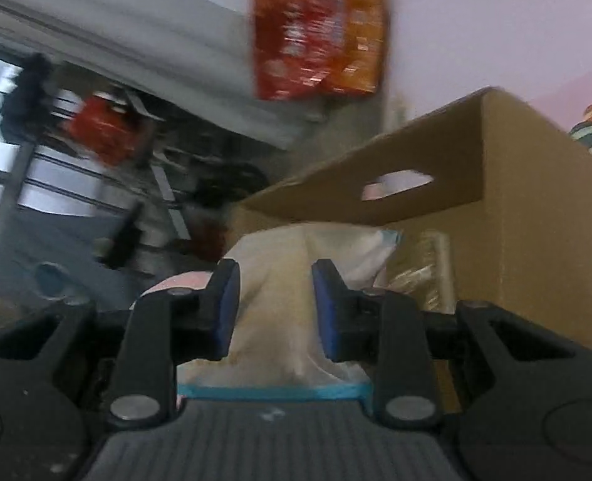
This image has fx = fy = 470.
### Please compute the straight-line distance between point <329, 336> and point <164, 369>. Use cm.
3.8 cm

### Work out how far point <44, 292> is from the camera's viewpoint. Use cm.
233.7 cm

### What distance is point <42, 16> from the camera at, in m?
1.294 m

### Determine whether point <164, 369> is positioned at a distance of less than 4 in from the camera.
yes

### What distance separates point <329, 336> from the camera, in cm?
9.5 cm

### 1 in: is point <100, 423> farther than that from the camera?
yes

